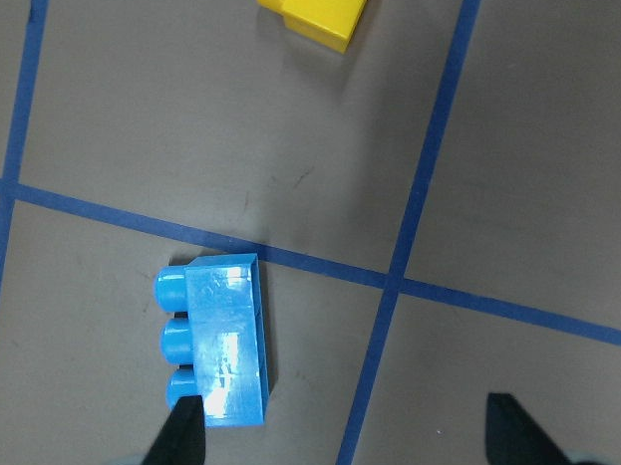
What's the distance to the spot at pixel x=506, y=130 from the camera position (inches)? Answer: Roughly 10.7 inches from the viewpoint.
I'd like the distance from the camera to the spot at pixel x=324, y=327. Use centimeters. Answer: Depth: 28.9 centimeters.
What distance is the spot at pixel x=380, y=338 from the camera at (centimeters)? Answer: 29.0 centimeters, roughly.
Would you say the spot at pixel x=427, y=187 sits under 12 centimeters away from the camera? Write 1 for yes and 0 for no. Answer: 0
